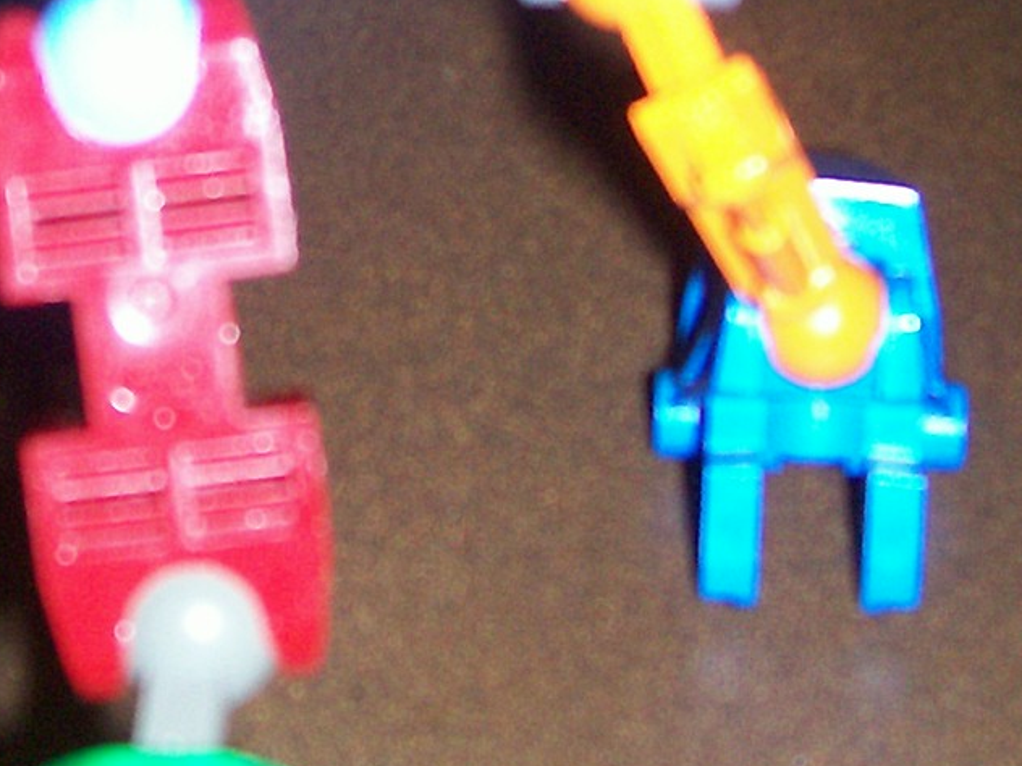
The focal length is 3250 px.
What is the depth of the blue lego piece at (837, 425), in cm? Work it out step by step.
Opposite edges: (868, 179), (868, 613)
Physical span ≈ 3.5 cm
Span in pixels = 613 - 179 = 434 px
Distance from the camera = focal length × physical span / span in pixels = 3250 × 3.5 / 434 = 26.2 cm
